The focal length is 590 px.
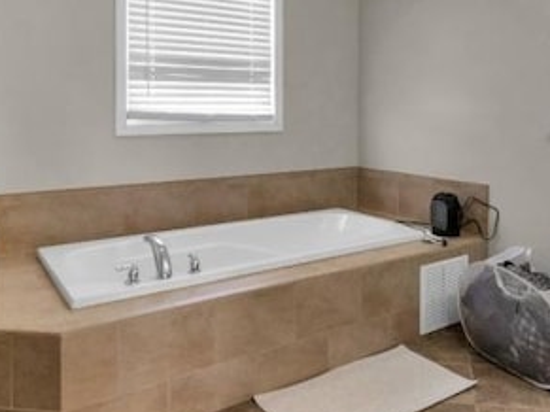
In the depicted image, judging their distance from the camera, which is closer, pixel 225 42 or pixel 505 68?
pixel 505 68

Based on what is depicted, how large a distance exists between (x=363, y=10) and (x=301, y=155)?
109cm

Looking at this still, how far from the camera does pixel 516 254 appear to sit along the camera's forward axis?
2.78 m

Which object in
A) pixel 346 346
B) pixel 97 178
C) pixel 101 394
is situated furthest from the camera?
pixel 97 178

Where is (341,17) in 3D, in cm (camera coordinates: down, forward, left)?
(-127, 394, -46)

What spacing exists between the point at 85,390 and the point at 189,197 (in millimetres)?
1540

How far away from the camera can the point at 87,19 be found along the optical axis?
3.20 meters

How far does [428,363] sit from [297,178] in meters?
1.60

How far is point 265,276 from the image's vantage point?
2.59 metres

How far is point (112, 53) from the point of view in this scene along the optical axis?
3.27m

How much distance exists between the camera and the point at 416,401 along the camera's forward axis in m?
2.36

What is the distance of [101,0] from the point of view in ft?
10.5

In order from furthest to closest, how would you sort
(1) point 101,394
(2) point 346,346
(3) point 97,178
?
(3) point 97,178, (2) point 346,346, (1) point 101,394

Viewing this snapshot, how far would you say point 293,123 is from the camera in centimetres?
384

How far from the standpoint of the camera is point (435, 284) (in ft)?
9.87

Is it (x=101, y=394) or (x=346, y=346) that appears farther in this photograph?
(x=346, y=346)

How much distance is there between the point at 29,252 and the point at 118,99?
0.89 meters

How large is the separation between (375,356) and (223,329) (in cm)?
80

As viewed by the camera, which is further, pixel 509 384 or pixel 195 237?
pixel 195 237

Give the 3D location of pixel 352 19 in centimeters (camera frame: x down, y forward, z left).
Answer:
(-128, 399, -54)

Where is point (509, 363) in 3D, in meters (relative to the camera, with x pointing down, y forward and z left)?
(0.71, 2.54, -1.05)

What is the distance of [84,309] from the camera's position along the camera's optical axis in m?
2.28

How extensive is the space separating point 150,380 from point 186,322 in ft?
0.77
